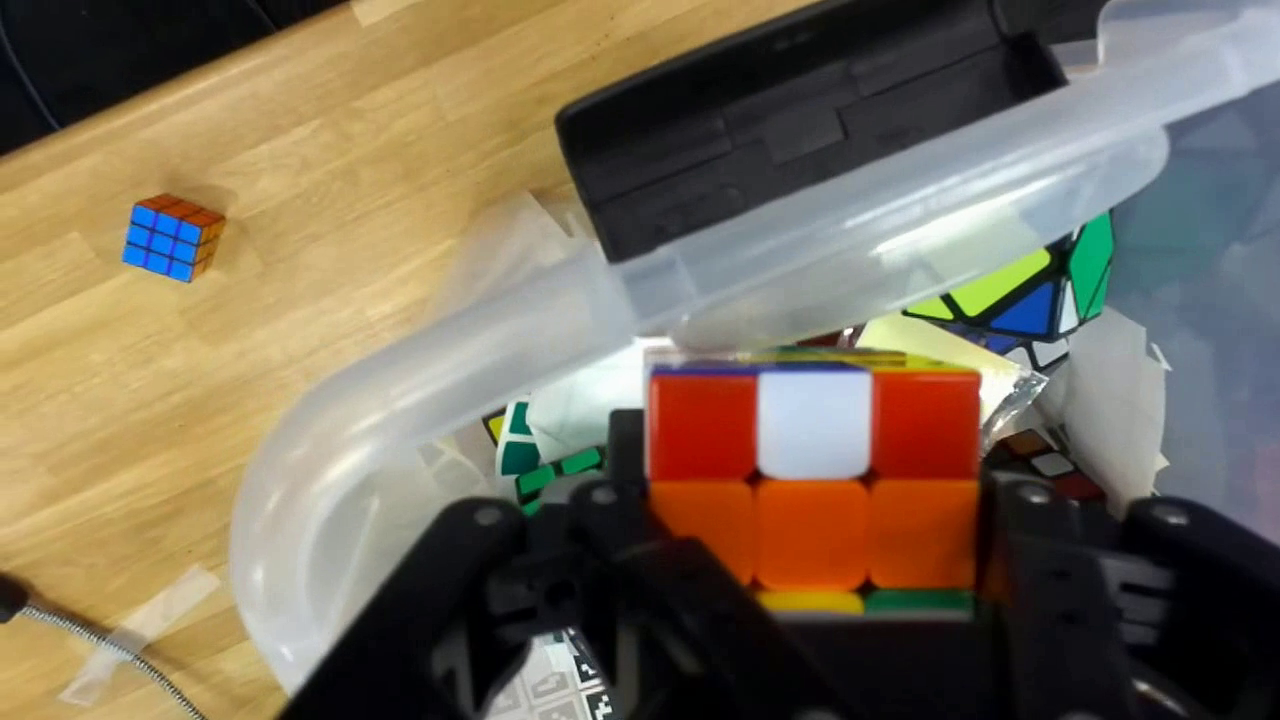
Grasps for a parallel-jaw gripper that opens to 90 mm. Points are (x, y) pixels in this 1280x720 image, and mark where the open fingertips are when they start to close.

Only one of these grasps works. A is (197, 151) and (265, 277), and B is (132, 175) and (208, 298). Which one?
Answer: B

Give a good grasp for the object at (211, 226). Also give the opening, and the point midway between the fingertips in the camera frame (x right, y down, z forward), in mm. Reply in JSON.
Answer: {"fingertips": [[122, 213], [238, 253]], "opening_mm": 51, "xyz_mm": [-222, -63, 355]}

